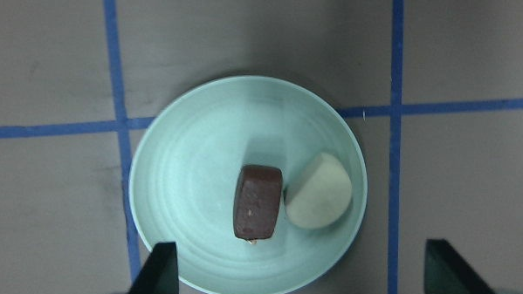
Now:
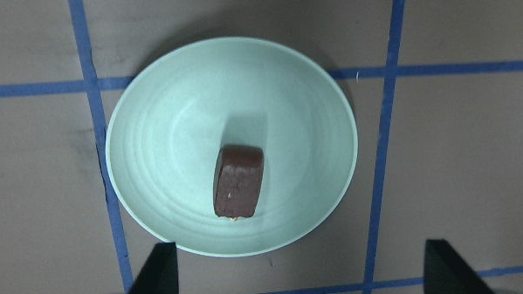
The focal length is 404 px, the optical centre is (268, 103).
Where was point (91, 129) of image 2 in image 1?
[118, 166]
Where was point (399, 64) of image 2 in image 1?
[403, 102]
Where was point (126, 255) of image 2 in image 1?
out of view
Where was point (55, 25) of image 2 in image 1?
[95, 71]
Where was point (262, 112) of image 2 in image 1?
[275, 150]
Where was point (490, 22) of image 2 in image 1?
[485, 63]
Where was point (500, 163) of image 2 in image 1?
[518, 205]
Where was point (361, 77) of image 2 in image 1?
[367, 115]
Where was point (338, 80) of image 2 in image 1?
[345, 118]
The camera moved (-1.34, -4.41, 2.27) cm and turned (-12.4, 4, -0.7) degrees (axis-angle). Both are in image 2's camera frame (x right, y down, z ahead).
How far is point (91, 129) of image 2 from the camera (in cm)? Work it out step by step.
Same point in image 1: (118, 166)
Lens distortion: small
With the camera's turn undone = (118, 166) rotated by (12.4, -4, 0.7) degrees = (86, 76)
Disparity in y = 76 - 129 = -53 px
Pixels from centre = 76 - 103 = -27 px
Depth = (focal length * move down - pixels from centre * move ahead) / disparity = (404 * (-4.41) - (-27) * 2.27) / (-53) = (-1781.64 - (-61.29)) / (-53) = -1720.35 / (-53) = 32.5 cm
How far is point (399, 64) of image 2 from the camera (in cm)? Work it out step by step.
Same point in image 1: (403, 102)
Lens distortion: small
With the camera's turn undone = (403, 102) rotated by (12.4, -4, 0.7) degrees = (376, 16)
Disparity in y = 16 - 64 = -48 px
Pixels from centre = 16 - 103 = -87 px
Depth = (focal length * move down - pixels from centre * move ahead) / disparity = (404 * (-4.41) - (-87) * 2.27) / (-48) = (-1781.64 - (-197.49)) / (-48) = -1584.15 / (-48) = 33.0 cm
